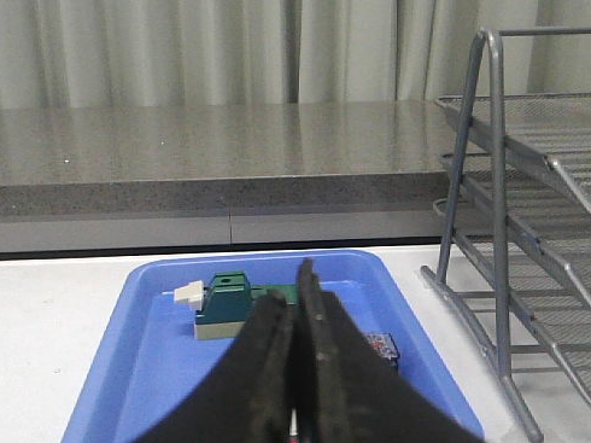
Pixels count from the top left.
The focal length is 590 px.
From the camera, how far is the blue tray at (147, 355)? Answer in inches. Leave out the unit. 20.4
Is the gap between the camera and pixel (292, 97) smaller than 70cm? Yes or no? No.
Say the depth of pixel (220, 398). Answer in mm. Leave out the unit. 80
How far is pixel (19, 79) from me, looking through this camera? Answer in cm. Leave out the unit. 121.3
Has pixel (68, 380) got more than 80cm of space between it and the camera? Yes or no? No.
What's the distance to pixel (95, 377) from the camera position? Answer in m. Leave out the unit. 0.447
